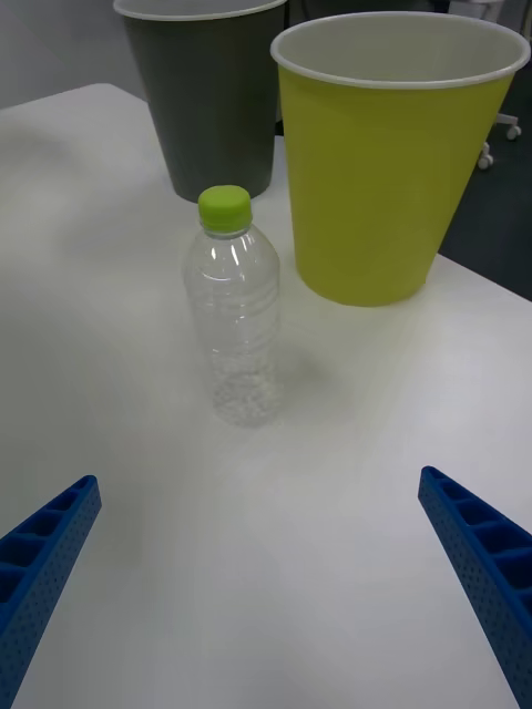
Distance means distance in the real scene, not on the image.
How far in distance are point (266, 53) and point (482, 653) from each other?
60.5cm

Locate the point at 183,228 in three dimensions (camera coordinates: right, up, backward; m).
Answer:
(-0.108, 0.180, -0.604)

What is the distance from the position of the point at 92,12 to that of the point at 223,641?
215.3 cm

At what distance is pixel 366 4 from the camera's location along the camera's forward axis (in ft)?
8.028

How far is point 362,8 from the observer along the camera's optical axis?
244.1cm

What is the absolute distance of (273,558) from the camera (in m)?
0.314

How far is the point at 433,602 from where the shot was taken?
293 mm

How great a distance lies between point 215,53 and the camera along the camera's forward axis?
1.561 ft

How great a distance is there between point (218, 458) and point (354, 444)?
11.6cm

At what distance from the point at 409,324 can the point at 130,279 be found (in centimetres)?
33.1

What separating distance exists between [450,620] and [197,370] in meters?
0.290

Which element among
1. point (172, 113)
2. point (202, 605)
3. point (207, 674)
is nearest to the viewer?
point (207, 674)

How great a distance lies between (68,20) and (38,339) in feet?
5.832

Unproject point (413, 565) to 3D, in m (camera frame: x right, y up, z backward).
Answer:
(0.109, -0.148, -0.308)

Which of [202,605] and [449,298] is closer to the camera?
[202,605]

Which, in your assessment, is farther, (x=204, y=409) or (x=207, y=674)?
(x=204, y=409)

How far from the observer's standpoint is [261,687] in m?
0.263

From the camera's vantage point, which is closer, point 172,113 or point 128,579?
point 128,579

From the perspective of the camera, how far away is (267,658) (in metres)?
0.273

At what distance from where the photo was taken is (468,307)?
476 mm

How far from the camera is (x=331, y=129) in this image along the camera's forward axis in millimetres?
342

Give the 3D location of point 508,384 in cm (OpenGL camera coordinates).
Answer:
(23.1, -2.5, -40.6)

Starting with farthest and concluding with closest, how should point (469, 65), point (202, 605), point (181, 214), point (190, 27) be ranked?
point (181, 214) > point (190, 27) > point (469, 65) > point (202, 605)
